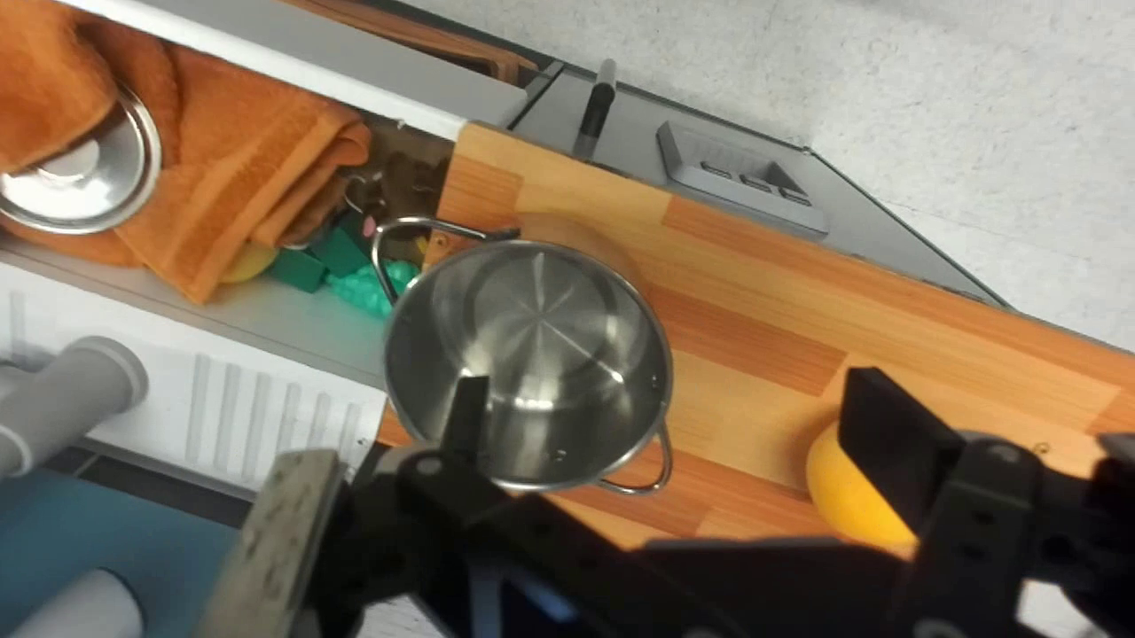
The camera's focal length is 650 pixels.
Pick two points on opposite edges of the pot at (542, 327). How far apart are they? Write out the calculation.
True span ≈ 13.6 cm
Edges: (384, 350), (672, 361)
Apparent span = √((672 - 384)² + (361 - 350)²) = 288 px
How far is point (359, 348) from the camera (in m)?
0.436
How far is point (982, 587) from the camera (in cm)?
7.7
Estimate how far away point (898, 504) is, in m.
0.137
